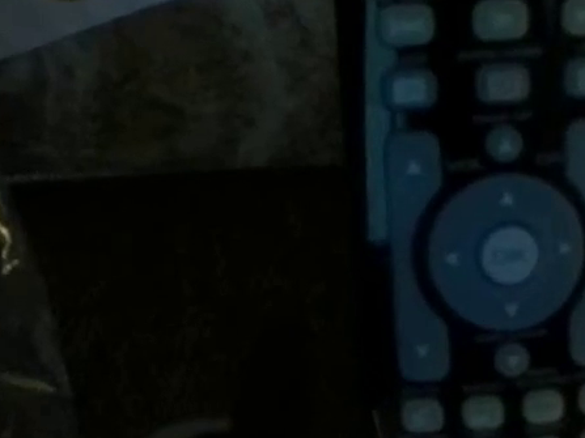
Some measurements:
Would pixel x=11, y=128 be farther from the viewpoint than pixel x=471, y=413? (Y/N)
Y
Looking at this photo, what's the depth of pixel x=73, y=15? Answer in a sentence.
That's 21.1cm.
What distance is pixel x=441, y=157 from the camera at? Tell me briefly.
Close to 14.7cm.
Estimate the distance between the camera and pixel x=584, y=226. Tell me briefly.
Depth: 14.8cm.
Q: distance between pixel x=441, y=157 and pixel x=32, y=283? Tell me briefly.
Estimated: 9.1cm.
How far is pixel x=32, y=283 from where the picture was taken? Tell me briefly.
Maybe 19.6cm.
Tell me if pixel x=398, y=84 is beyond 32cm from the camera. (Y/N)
N
